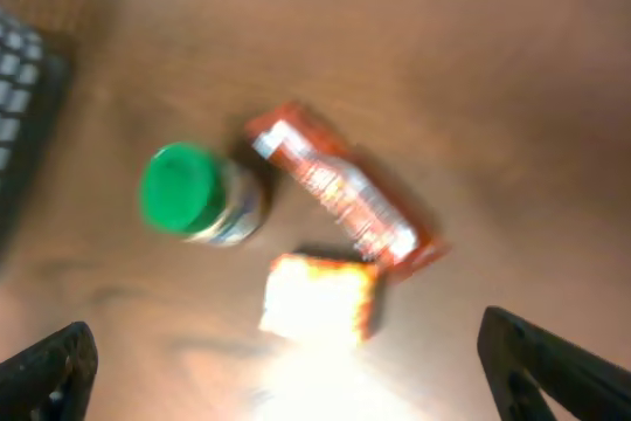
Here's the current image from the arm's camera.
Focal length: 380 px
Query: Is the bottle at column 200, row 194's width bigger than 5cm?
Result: Yes
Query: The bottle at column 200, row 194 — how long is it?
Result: 10.1cm
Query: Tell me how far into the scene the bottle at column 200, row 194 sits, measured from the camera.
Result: 26.2cm
